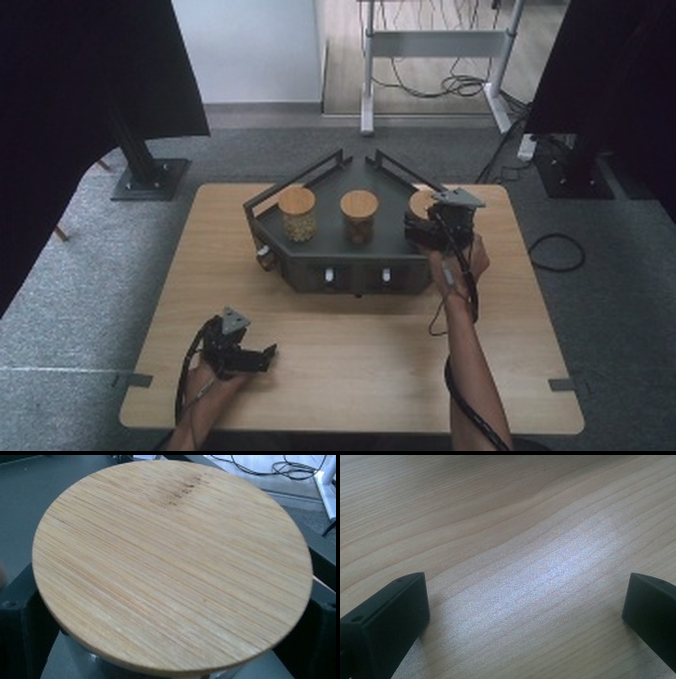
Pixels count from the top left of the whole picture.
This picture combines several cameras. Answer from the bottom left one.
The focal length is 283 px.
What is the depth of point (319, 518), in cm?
149.2
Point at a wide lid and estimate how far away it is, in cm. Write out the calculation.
Pixel: (171, 561)
Opposite edges: (34, 569), (311, 569)
Span in the image = 311 - 34 = 277 px
Actual span ≈ 5.4 cm
Distance from the camera = focal length × actual span / span in the image = 283 × 5.4 / 277 = 5.5 cm
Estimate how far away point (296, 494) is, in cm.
164.7
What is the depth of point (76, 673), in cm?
13.4
